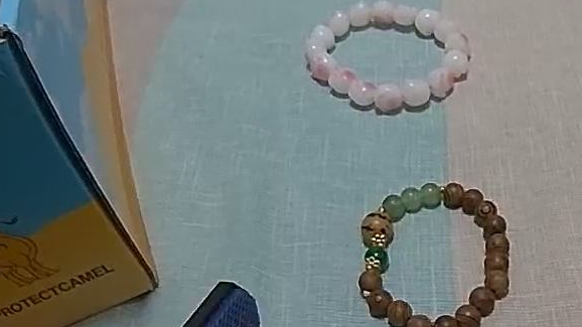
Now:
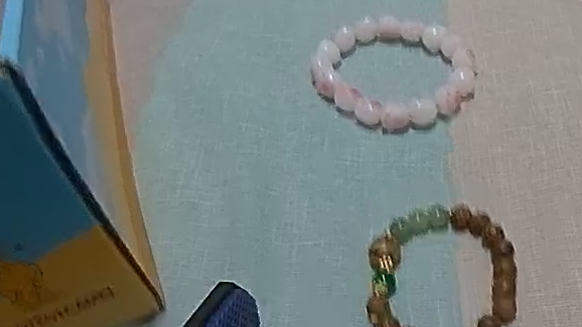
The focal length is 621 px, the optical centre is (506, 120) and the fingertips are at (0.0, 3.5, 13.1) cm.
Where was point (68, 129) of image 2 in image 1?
[66, 104]
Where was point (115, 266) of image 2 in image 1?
[111, 243]
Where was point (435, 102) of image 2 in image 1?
[428, 83]
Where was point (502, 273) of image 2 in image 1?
[495, 248]
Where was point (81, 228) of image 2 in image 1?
[76, 203]
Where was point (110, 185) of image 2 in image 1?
[107, 167]
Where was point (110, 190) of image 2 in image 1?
[107, 172]
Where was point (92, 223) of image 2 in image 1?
[88, 199]
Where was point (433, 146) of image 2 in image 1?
[430, 139]
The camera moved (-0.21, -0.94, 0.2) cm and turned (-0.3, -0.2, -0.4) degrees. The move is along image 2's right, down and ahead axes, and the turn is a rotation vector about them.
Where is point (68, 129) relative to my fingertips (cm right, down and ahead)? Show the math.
Same point in image 1: (66, 104)
Lens distortion: too large to triangulate
Estimated depth: about 14.7 cm
Right of the camera: about -12.6 cm
Down from the camera: about 0.3 cm
Offset = (right, down, depth) - fingertips = (-12.6, 0.3, 14.7) - (0.0, 3.5, 13.1) = (-12.6, -3.2, 1.6) cm
Would the fingertips close on that exact spot? no
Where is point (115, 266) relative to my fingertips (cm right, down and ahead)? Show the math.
Same point in image 1: (111, 243)
Lens distortion: too large to triangulate
Estimated depth: about 16.8 cm
Right of the camera: about -12.7 cm
Down from the camera: about 4.7 cm
Offset = (right, down, depth) - fingertips = (-12.7, 4.7, 16.8) - (0.0, 3.5, 13.1) = (-12.7, 1.2, 3.7) cm
Would the fingertips close on that exact spot? no
